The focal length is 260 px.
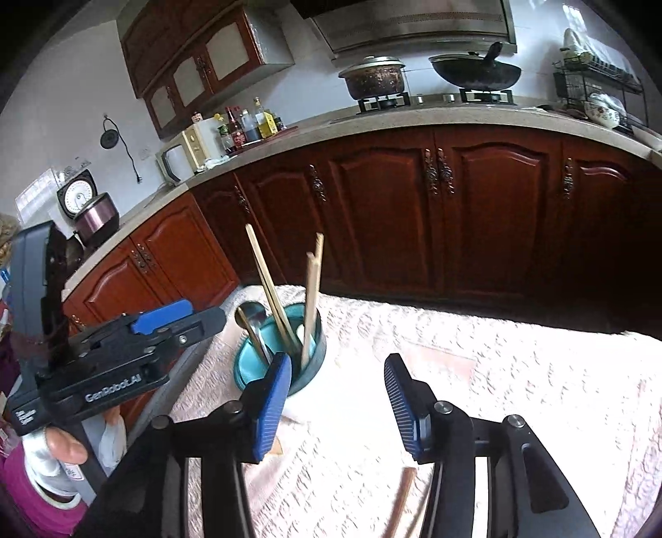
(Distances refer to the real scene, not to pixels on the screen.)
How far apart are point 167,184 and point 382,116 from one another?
61.26 inches

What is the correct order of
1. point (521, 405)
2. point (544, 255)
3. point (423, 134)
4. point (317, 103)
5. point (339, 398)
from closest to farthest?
point (521, 405) → point (339, 398) → point (423, 134) → point (544, 255) → point (317, 103)

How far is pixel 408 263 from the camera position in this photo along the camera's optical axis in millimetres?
924

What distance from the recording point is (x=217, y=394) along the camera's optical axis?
371mm

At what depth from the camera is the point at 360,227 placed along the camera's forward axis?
90.2 cm

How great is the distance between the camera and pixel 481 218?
0.67 metres

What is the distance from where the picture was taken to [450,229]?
75.1 centimetres

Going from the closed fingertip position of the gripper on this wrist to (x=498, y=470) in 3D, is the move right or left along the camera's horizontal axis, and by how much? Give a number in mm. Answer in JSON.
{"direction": "right", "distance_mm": 45}

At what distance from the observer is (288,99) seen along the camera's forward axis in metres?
1.10

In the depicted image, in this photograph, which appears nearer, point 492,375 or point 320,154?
point 492,375

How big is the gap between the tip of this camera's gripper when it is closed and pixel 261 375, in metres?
0.20

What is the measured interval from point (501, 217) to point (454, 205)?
15.7 centimetres

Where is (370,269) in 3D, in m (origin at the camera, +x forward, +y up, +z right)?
(1.026, 0.091, 0.144)

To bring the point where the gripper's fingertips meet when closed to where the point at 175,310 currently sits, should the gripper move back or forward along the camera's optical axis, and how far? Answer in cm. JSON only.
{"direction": "forward", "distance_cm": 5.6}

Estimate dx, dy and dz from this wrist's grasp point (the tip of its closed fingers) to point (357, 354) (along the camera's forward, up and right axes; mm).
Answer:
(221, -52, 31)

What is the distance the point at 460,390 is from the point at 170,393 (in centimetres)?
137.0

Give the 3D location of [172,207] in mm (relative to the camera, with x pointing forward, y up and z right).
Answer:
(1029, 419, -809)

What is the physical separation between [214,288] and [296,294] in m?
1.10

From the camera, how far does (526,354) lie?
236 millimetres

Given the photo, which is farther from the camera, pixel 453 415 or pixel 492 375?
pixel 492 375

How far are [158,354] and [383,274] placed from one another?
0.97 meters

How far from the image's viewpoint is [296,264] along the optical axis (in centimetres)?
119.1

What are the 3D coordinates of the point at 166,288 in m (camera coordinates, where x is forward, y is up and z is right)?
(1.065, 0.016, -0.835)

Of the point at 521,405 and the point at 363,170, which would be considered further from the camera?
the point at 363,170

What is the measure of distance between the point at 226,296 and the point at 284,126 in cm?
102.7

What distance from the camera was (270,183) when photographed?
0.91m

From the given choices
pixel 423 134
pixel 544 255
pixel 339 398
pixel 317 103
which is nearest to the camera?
pixel 339 398
